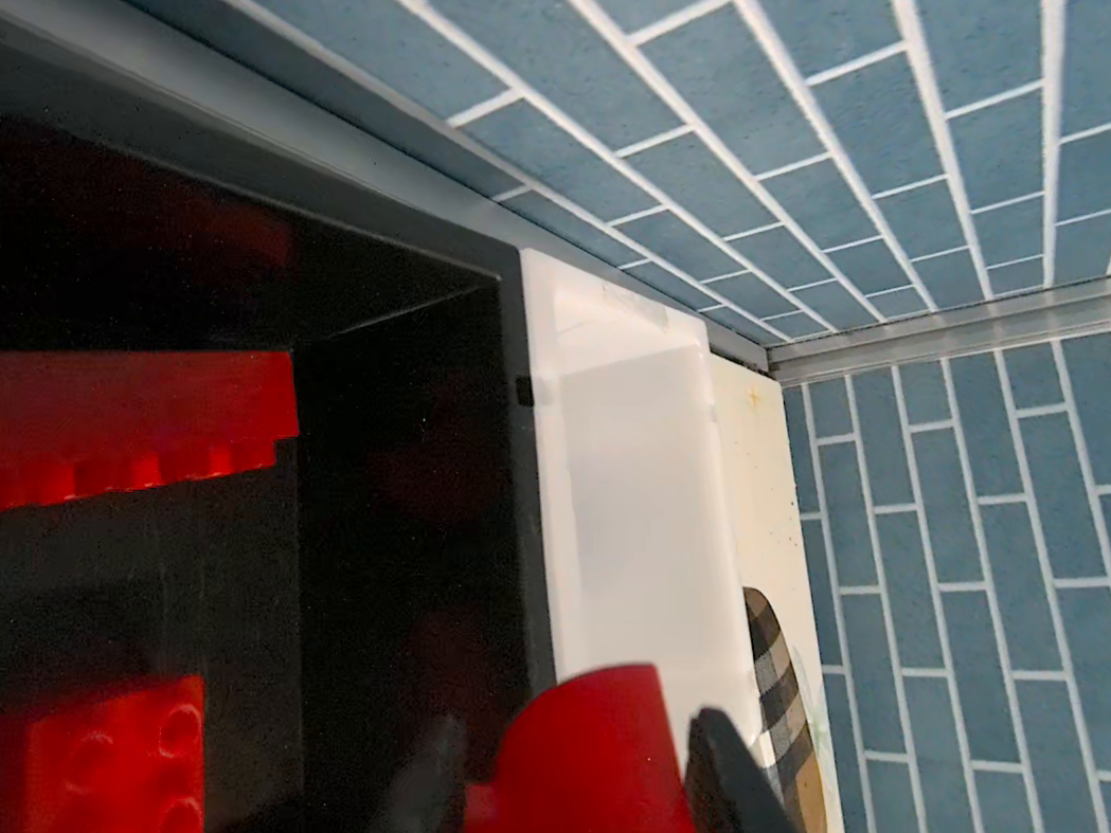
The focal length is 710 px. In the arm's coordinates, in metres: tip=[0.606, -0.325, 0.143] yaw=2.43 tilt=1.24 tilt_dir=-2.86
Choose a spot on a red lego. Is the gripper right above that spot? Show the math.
Red lego: pixel (94, 770)
Spot straight below the gripper: (163, 713)
Offset right in the image ≈ -0.009 m
Offset up in the image ≈ -0.009 m
Image right, in the arm's axes = (cos(yaw), sin(yaw)) = (cos(2.43), sin(2.43)) = (-0.757, 0.653)
Image up, in the arm's axes = (-sin(yaw), cos(yaw)) = (-0.653, -0.757)
Move = offset right × image right + offset up × image up = -0.009 × (-0.757, 0.653) + (-0.009) × (-0.653, -0.757) = (0.013, 0.001) m
New position = tip + move = (0.606, -0.325) + (0.013, 0.001) = (0.619, -0.324) m
Distance to move = √(0.013² + 0.001²) = 0.013 m
Lined up (within 0.02 m)? 0.013 < 0.02, so yes
